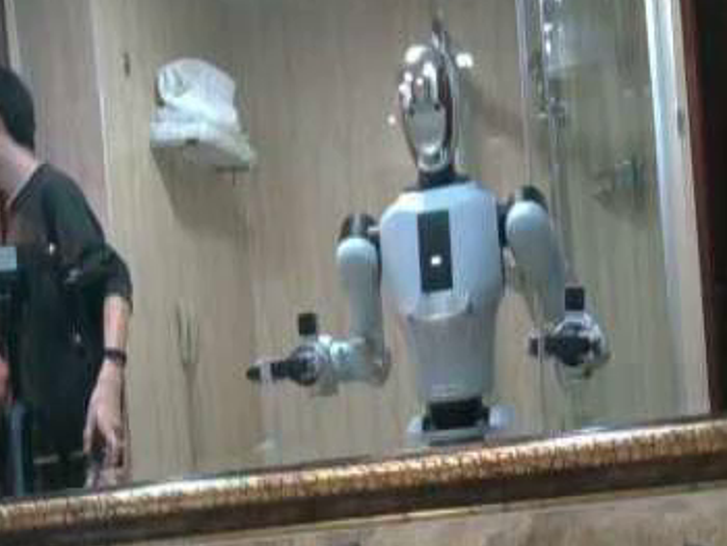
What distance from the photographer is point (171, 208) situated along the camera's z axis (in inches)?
64.75

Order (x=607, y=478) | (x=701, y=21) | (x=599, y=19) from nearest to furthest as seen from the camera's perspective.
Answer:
(x=607, y=478)
(x=701, y=21)
(x=599, y=19)

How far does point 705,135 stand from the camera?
960 mm

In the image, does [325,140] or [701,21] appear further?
[325,140]

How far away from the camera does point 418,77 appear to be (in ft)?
3.371

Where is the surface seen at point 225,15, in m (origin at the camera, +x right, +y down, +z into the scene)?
(-0.335, -0.484, 1.841)

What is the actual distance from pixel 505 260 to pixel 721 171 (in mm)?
344

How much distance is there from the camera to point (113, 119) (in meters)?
1.510

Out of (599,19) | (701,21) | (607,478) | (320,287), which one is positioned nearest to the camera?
(607,478)

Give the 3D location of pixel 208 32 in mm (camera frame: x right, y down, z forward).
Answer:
(-361, -434, 1769)

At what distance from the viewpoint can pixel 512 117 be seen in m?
1.644

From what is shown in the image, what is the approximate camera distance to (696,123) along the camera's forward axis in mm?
971

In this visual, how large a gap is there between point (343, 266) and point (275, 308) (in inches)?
29.34

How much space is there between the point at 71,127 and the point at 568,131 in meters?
1.032

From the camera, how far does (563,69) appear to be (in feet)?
4.809

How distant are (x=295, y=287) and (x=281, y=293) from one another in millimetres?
39

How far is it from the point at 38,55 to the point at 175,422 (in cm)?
62.3

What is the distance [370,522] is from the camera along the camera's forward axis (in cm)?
72.5

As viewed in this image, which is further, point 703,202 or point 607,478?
point 703,202

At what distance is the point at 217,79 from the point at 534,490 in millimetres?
1231

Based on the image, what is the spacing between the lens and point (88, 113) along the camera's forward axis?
148.0 centimetres

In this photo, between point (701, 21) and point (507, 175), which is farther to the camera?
point (507, 175)

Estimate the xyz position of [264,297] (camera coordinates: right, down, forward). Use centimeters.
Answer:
(-24.5, 5.2, 182.3)
